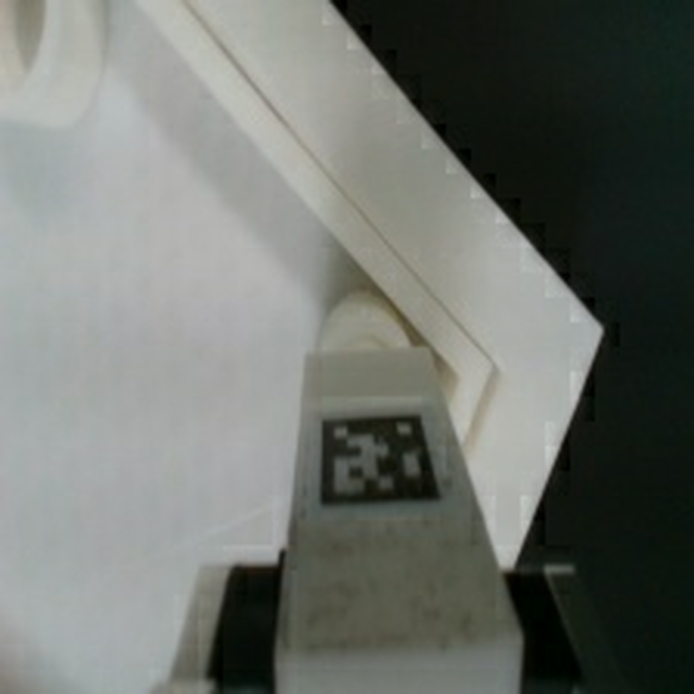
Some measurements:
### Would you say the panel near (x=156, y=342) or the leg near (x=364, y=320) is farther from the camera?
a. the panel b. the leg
a. the panel

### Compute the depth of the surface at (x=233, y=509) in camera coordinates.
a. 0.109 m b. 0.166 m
b. 0.166 m

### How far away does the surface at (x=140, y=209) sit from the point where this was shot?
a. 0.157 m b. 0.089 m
a. 0.157 m

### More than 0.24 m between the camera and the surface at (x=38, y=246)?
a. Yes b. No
b. No

